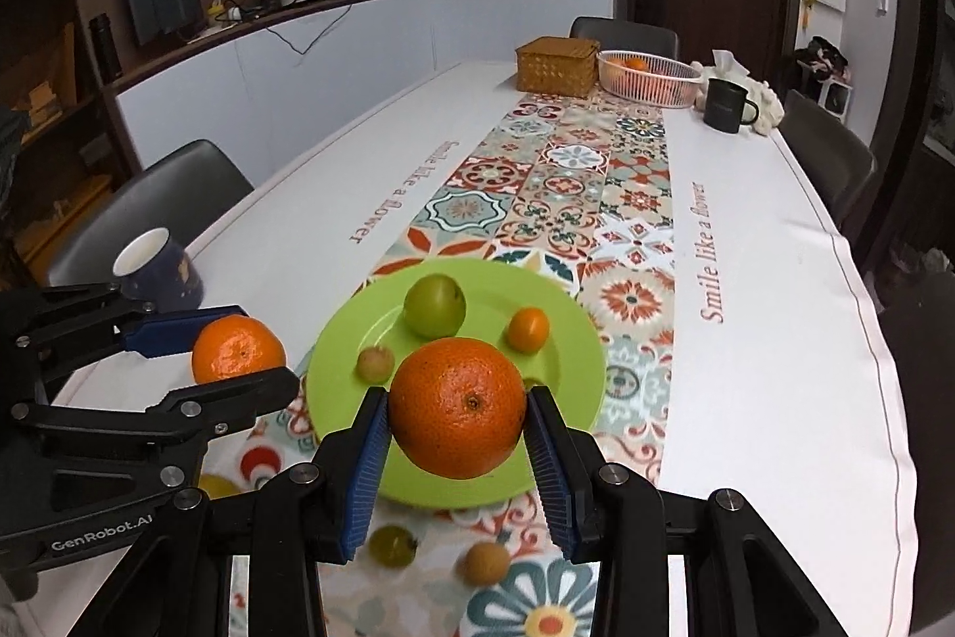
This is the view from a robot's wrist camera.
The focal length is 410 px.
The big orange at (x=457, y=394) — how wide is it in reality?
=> Around 3.7cm across.
